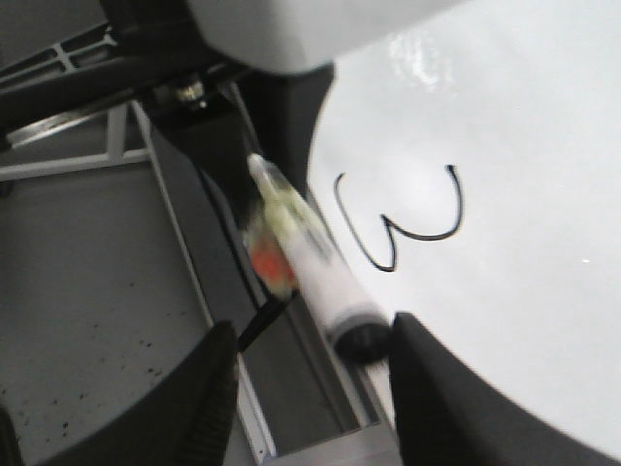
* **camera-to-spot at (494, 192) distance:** 28.7 cm
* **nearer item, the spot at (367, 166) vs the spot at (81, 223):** the spot at (367, 166)
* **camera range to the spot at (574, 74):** 27.2 cm
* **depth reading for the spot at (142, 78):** 13.9 cm
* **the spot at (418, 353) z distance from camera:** 9.2 cm
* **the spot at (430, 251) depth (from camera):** 30.2 cm
